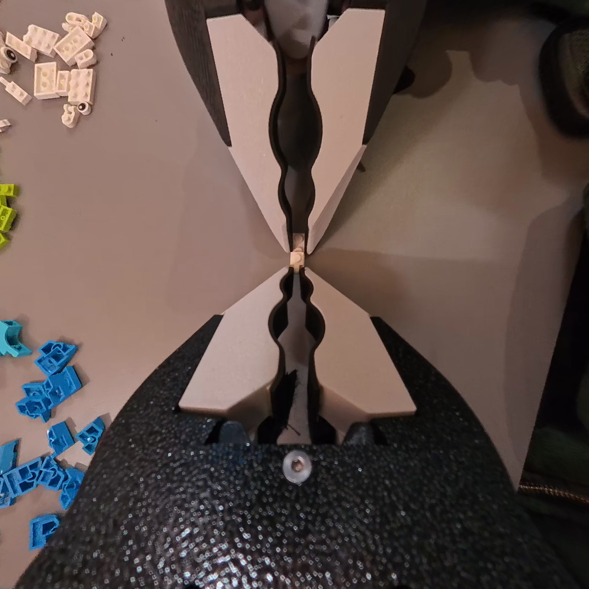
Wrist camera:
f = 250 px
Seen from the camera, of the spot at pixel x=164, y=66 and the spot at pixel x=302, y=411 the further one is the spot at pixel x=164, y=66.
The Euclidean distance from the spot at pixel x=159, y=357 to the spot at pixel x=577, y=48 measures 30.4 centimetres.
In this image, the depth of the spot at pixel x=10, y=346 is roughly 15.7 centimetres.
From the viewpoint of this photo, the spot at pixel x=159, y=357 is 15.9 centimetres away.
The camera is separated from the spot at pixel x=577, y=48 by 13.9 centimetres.
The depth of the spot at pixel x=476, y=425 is 6.1 centimetres.
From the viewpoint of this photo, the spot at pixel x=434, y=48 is 16.3 centimetres away.
